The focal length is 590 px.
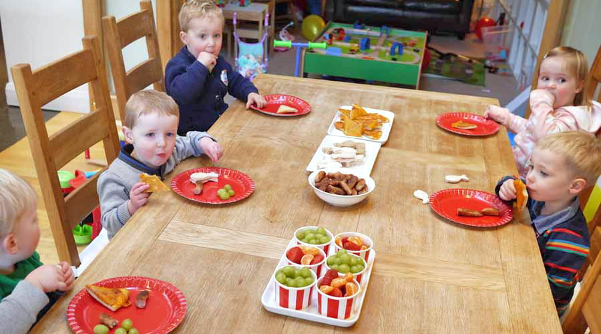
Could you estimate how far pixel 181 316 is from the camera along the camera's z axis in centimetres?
110

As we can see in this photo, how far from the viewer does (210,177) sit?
1.65m

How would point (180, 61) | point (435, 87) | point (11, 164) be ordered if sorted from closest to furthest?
point (180, 61) < point (11, 164) < point (435, 87)

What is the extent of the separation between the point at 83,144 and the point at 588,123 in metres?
1.75

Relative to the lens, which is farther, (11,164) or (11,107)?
(11,107)

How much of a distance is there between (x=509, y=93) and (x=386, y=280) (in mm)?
4230

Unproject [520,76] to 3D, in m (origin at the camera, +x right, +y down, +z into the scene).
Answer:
(1.98, -0.82, 5.36)

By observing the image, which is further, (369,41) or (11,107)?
(369,41)

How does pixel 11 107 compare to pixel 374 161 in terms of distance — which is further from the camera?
pixel 11 107

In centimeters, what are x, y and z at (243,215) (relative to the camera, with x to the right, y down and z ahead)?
(-14, 12, 150)

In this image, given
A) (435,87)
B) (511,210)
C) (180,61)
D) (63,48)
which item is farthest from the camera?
(435,87)

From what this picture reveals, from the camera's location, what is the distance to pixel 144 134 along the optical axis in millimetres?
1670

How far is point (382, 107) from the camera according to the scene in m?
2.33

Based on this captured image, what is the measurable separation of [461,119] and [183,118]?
110cm

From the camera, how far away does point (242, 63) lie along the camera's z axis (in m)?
4.66

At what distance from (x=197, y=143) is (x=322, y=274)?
2.31 feet

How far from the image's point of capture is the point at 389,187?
1.71m

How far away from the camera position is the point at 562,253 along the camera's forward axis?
5.09 feet

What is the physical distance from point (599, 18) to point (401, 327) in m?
2.92

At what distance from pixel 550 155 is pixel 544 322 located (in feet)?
1.84

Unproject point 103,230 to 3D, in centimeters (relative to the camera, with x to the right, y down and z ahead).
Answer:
(-63, 20, 190)

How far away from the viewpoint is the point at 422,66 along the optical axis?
546cm

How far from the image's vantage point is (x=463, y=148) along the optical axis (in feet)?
6.57
